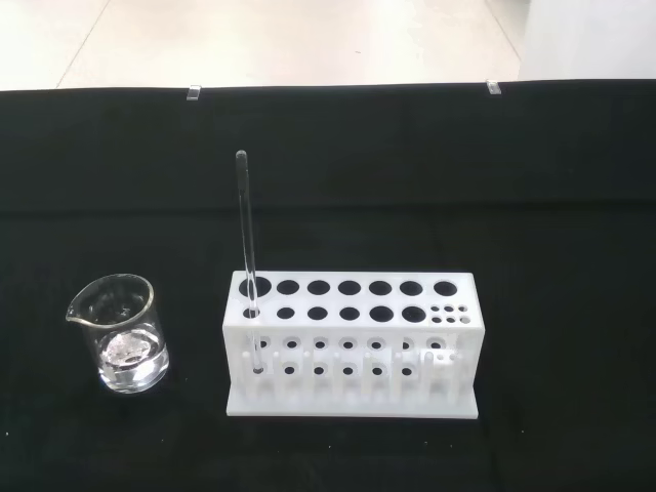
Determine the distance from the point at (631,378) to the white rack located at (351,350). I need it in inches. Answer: 11.1 inches
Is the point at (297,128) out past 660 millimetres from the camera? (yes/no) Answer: yes
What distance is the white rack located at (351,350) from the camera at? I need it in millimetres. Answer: 556 millimetres
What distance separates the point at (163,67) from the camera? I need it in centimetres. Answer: 257.8 centimetres
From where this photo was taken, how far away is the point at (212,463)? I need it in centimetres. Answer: 54.2 centimetres
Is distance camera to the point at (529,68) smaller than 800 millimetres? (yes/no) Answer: no
